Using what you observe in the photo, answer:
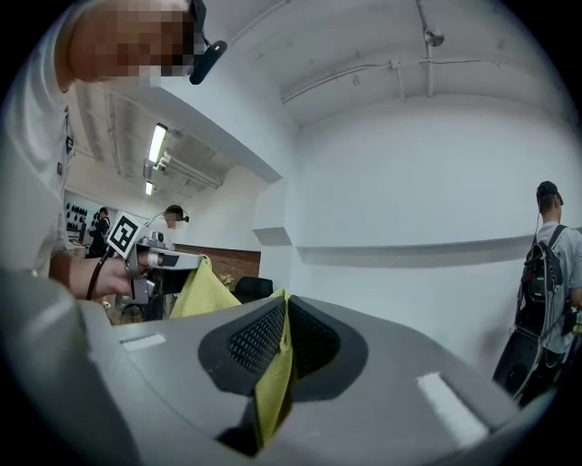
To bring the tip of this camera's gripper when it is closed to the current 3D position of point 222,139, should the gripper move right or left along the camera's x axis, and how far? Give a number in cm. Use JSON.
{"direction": "left", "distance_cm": 51.5}

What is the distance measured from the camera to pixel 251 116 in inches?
38.52

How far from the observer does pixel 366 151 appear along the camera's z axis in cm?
105.5

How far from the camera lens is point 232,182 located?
2.40m

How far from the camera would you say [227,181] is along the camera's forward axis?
2540 millimetres

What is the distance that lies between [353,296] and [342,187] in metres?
0.92

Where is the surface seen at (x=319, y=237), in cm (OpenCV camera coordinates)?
(24.3, 6.0, 112.7)

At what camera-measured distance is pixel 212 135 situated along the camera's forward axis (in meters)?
0.82

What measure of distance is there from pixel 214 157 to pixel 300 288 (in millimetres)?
2758

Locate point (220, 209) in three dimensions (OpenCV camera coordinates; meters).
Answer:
(-1.319, -0.378, 2.395)

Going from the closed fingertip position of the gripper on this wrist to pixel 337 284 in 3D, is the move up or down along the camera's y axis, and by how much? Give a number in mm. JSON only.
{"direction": "down", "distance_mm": 413}

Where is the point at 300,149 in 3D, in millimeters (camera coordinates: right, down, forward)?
(120, -976, 1523)

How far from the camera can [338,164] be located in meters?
1.18

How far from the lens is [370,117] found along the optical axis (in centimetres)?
108.6

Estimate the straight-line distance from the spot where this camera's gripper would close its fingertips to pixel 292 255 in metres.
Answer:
1.10

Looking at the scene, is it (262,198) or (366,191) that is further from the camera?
(262,198)

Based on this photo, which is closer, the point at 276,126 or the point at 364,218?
the point at 364,218

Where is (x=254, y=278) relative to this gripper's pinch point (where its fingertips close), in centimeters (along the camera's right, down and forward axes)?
(-33.3, 40.4, 110.3)

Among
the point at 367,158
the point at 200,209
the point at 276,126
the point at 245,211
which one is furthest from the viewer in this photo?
the point at 200,209

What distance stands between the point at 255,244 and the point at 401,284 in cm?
148.2

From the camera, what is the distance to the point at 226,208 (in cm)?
224.7

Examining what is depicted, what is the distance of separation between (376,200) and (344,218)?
0.29m

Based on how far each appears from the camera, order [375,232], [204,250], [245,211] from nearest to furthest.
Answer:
1. [375,232]
2. [245,211]
3. [204,250]

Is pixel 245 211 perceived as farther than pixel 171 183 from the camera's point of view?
No

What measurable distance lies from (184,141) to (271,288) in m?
2.85

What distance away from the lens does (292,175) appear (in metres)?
1.32

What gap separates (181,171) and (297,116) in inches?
93.33
